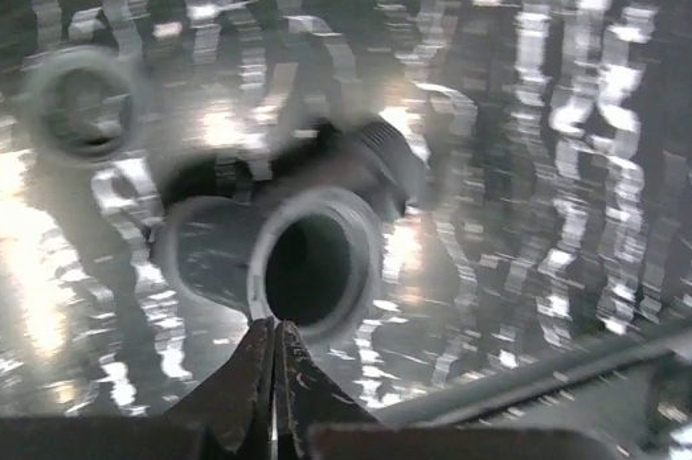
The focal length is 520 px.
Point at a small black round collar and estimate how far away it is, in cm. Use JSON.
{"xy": [84, 102], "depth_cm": 25.4}
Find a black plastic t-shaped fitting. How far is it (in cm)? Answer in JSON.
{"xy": [225, 235], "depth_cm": 23.3}
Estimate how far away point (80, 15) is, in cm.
24.3
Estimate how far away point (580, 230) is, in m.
0.374
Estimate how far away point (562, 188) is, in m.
0.358
